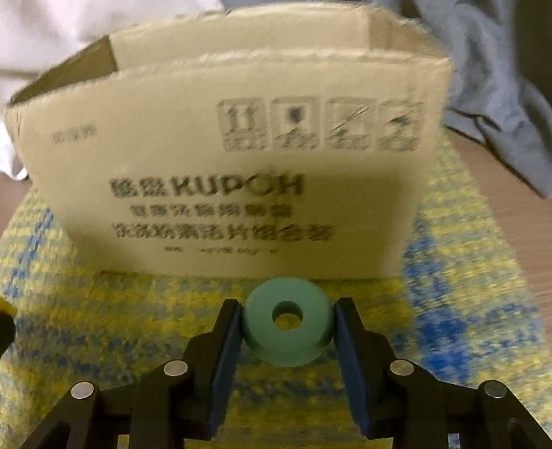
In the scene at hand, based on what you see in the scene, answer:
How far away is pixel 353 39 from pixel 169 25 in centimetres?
15.1

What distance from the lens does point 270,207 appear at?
0.161 metres

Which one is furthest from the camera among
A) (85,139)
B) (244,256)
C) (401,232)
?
(244,256)

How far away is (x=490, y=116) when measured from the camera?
11.53 inches

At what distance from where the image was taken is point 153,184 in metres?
0.155

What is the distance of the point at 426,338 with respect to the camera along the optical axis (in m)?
0.177

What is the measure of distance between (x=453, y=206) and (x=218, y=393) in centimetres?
25.5

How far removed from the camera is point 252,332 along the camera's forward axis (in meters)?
0.110

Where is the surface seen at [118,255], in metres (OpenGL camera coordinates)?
(-0.113, -0.022, -0.208)

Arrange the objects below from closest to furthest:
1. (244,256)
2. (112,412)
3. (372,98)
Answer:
(112,412)
(372,98)
(244,256)

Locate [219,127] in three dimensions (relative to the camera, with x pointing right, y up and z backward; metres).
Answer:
(-0.024, 0.040, -0.127)

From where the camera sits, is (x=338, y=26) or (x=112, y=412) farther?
(x=338, y=26)

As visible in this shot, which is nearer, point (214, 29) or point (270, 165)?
point (270, 165)

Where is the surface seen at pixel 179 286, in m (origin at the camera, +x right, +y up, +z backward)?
(-0.069, -0.044, -0.221)

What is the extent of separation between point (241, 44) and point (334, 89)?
0.519ft

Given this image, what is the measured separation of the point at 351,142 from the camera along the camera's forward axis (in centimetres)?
12.8

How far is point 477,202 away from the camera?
0.252 metres

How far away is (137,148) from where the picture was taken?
0.138 meters

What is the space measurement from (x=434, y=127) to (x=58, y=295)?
0.948 ft

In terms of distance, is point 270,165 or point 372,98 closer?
point 372,98

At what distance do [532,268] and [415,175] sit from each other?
0.177m

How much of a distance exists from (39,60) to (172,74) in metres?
0.353

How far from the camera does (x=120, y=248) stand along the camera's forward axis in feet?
0.659
